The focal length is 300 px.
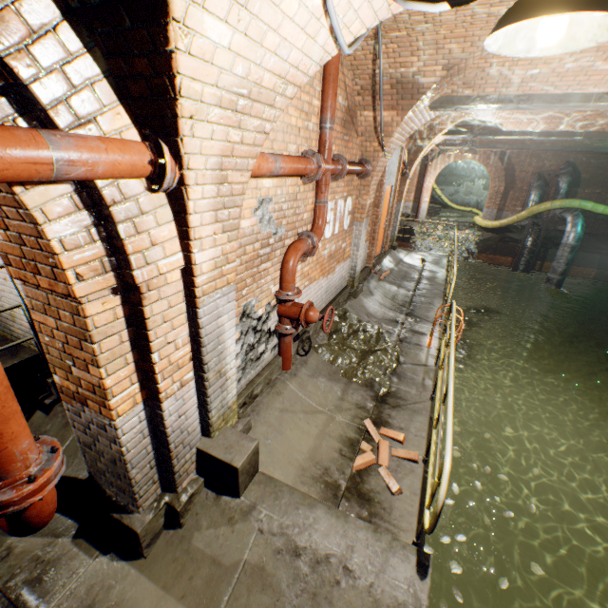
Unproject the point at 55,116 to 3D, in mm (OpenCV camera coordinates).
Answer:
(-1123, -848, 1374)

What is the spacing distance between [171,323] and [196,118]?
1.39 metres

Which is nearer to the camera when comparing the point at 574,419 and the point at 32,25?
the point at 32,25

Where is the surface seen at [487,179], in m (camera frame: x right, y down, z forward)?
(14.06, -9.55, 23.25)

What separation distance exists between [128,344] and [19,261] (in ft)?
2.64

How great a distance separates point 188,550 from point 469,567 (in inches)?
300

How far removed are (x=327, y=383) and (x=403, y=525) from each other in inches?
79.7

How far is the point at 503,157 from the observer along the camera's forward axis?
1675 cm

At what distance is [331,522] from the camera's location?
2.81m

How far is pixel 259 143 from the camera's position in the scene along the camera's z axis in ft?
7.63

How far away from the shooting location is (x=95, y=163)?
4.89 ft

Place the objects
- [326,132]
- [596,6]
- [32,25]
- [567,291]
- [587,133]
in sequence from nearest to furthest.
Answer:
1. [596,6]
2. [32,25]
3. [326,132]
4. [587,133]
5. [567,291]

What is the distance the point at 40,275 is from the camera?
1.84 metres

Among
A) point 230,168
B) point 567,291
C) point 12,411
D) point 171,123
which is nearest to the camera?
point 12,411

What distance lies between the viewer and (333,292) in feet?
21.1

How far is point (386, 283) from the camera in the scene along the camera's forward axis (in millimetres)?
8844

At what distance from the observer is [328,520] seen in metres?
2.82

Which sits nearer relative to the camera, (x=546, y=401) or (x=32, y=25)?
(x=32, y=25)

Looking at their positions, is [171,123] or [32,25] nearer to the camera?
[32,25]

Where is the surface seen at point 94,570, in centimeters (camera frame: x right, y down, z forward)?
(-183, 232, 265)

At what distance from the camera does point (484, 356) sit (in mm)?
15625

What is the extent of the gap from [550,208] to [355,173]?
13.7 metres

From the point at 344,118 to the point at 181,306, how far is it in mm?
4159
